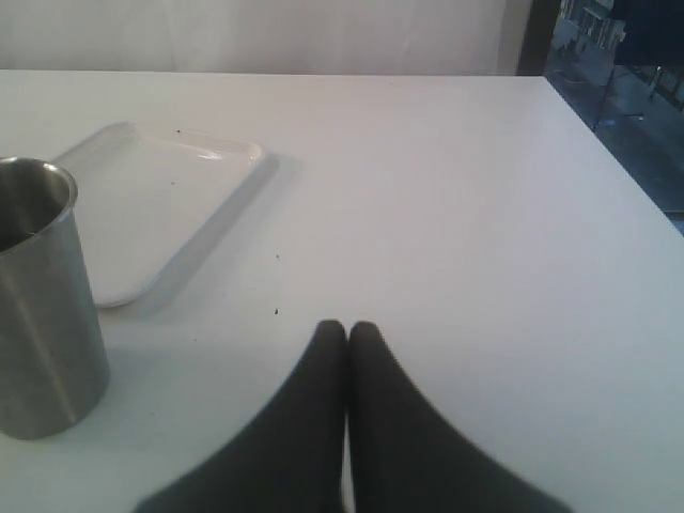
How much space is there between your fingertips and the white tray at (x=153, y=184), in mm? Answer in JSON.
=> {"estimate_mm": 414}
